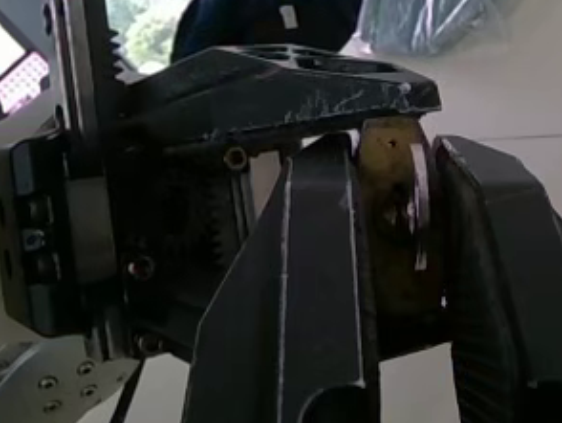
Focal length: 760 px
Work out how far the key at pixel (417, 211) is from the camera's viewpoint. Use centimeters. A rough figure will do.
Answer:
It's 9cm away.
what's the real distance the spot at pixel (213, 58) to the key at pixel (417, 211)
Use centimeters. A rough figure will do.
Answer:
Roughly 6cm in a straight line.
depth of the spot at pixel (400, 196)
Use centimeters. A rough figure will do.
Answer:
The spot at pixel (400, 196) sits about 9cm away.
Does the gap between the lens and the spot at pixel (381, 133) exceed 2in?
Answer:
yep
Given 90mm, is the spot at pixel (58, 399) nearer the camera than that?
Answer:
nope
